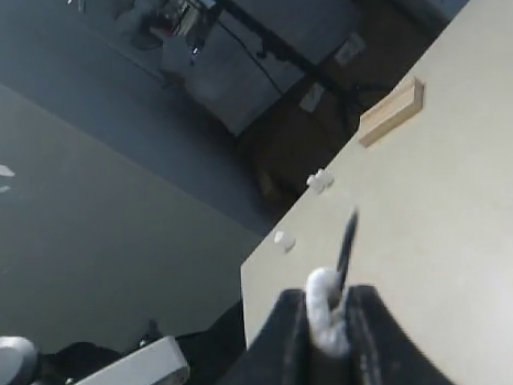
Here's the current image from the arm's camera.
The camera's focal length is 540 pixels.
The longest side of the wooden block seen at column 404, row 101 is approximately 113 millimetres.
